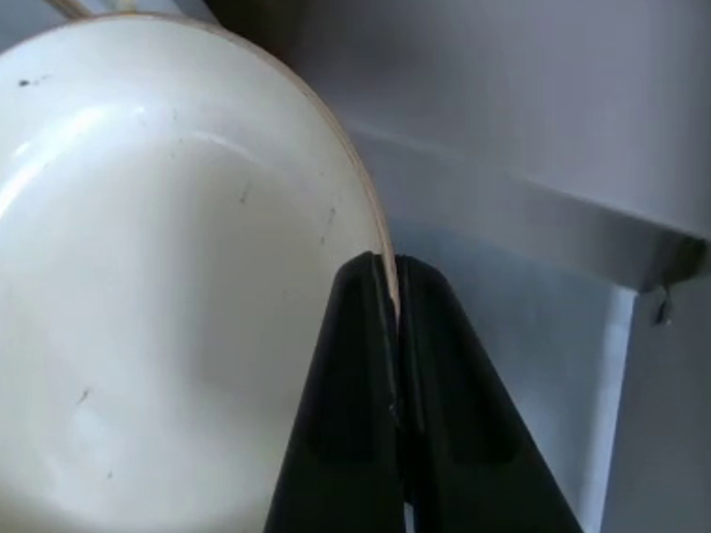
What's the z-distance of pixel (150, 262) from the camera in cm?
Somewhere near 17.3 cm.
How far away from the viewer does pixel (105, 180) sit in cm?
Around 17.5 cm.
Please verify whether the lens is less than 9 cm from pixel (257, 109). (Y/N)
N.
